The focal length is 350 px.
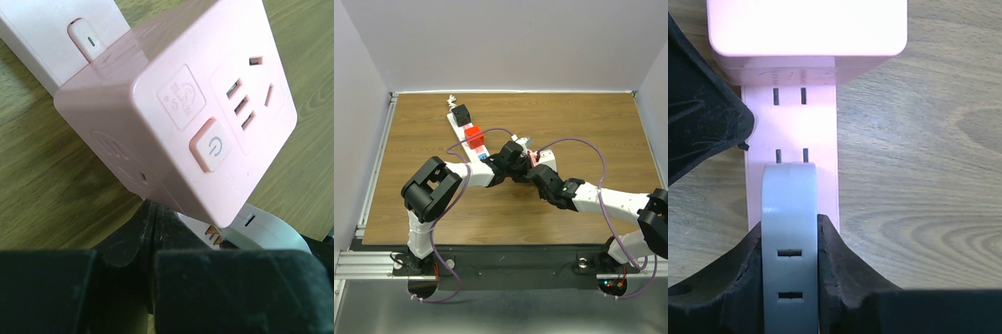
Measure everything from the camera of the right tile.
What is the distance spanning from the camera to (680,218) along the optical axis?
0.17m

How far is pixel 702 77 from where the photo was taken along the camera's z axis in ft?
0.36

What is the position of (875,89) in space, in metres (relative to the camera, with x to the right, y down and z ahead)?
(0.021, -0.040, 0.187)

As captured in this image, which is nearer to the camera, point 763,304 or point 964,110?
point 763,304

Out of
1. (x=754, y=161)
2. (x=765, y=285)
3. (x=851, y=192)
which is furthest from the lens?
(x=851, y=192)

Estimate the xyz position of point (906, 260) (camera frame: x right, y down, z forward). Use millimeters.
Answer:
(41, 54, 201)

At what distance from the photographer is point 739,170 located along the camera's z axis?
0.18 m

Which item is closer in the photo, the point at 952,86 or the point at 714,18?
the point at 714,18

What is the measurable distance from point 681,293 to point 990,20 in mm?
201

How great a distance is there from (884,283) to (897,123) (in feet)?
0.40

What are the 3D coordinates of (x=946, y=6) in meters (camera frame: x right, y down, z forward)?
(0.058, -0.084, 0.191)

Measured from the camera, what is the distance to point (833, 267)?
0.09 m

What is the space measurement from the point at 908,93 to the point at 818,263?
119mm

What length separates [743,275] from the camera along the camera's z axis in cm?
8.6

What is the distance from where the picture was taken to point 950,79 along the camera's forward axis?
0.20m

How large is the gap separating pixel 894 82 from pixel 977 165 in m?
0.07

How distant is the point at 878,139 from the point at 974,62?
0.220 ft

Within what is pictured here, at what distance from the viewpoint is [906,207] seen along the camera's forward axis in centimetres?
19.7

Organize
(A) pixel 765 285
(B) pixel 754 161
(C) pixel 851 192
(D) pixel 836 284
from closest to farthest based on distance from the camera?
(D) pixel 836 284 < (A) pixel 765 285 < (B) pixel 754 161 < (C) pixel 851 192

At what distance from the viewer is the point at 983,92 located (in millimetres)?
200

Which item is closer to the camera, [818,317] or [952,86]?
[818,317]

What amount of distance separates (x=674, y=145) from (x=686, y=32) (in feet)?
0.27

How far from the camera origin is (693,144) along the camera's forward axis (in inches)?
4.67
